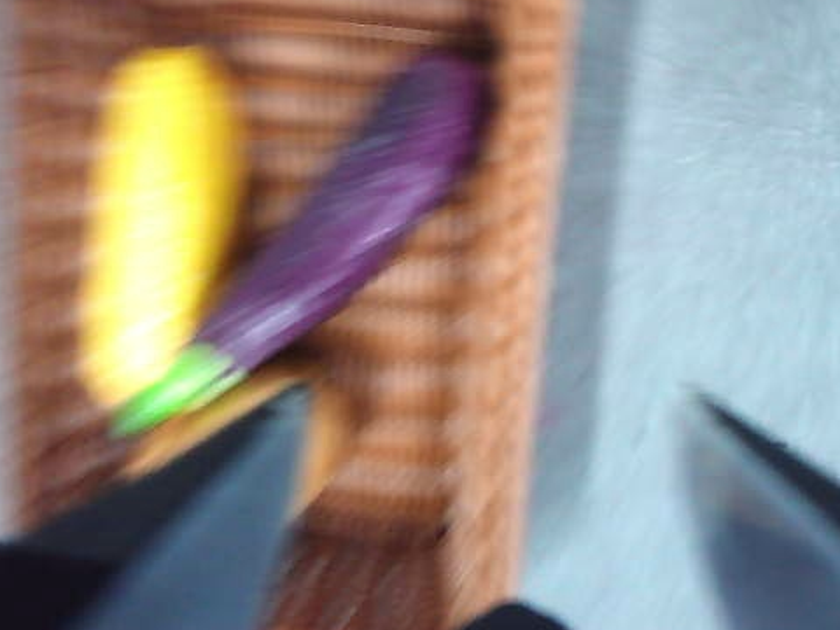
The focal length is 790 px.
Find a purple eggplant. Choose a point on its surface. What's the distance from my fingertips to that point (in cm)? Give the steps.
Where the fingertips would meet: at (503, 401), depth ≈ 13.4 cm
Purple eggplant: at (417, 142), depth ≈ 25.5 cm
Forward = object depth - fingertip depth = 25.5 - 13.4 = 12.1 cm
Right of the fingertips ≈ -2.8 cm
Down from the fingertips ≈ -6.1 cm
Total distance = √(forward² + right² + down²) = √(12.1² + (-2.8)² + (-6.1)²) = 13.8 cm
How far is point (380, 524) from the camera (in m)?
0.322
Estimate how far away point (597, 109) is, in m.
0.299
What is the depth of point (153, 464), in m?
0.276
